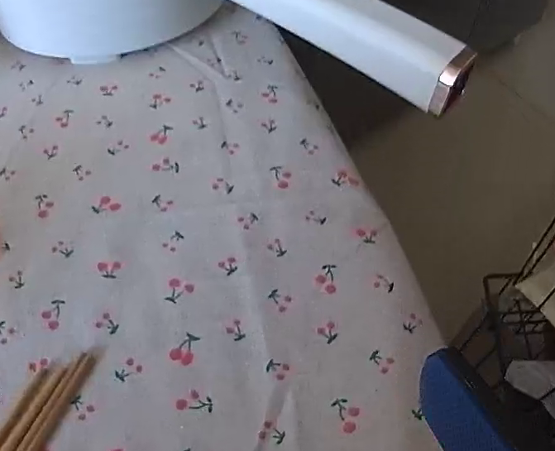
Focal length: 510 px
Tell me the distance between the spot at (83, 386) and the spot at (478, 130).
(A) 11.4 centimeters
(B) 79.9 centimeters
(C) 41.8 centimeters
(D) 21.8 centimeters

B

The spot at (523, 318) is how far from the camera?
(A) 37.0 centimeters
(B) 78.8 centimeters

A

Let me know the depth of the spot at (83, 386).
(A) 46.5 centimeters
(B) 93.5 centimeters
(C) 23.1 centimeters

C

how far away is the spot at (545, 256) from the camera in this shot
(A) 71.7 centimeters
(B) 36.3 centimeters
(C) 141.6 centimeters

B

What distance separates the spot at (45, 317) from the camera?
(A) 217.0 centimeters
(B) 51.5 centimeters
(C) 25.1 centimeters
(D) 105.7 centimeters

C

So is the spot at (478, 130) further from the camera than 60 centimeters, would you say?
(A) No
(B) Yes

B

